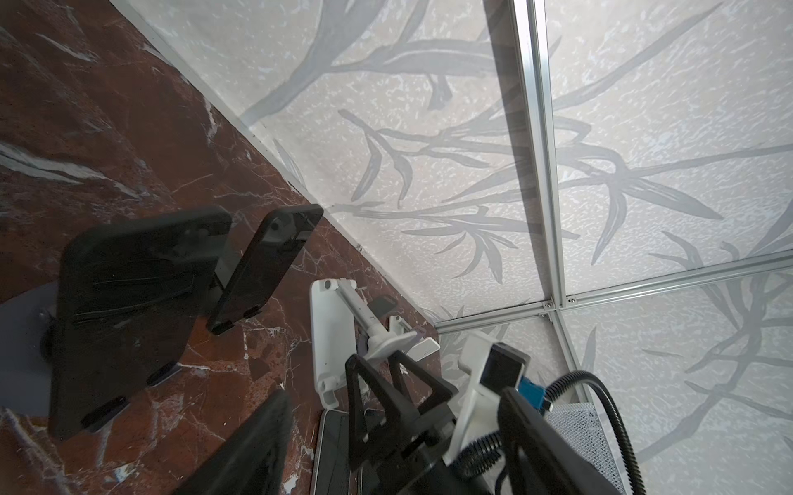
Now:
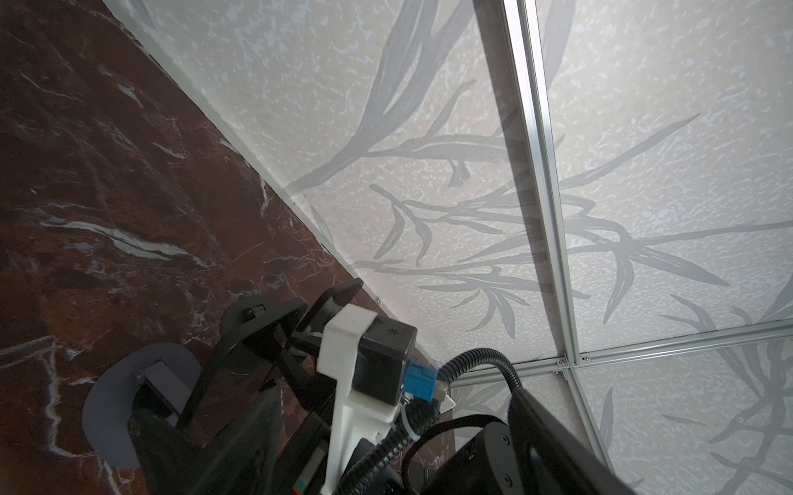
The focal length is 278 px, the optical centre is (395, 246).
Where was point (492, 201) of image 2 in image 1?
[478, 127]
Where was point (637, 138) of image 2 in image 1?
[646, 40]
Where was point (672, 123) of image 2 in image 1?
[687, 18]
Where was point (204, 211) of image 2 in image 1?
[127, 130]
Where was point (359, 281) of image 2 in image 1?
[318, 207]
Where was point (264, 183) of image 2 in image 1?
[210, 106]
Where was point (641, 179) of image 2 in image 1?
[645, 94]
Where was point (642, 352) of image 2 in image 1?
[628, 292]
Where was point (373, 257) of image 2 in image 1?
[351, 199]
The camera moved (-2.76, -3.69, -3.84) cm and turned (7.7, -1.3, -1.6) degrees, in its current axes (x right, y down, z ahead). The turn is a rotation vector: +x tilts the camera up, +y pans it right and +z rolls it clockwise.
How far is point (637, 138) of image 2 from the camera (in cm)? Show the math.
Same point in image 1: (646, 40)
Lens distortion: small, but non-square pixels can throw off triangulation
Depth: about 41.1 cm
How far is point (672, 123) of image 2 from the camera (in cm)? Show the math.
Same point in image 1: (687, 18)
Lens distortion: small, but non-square pixels can throw off triangulation
Depth: about 39.4 cm
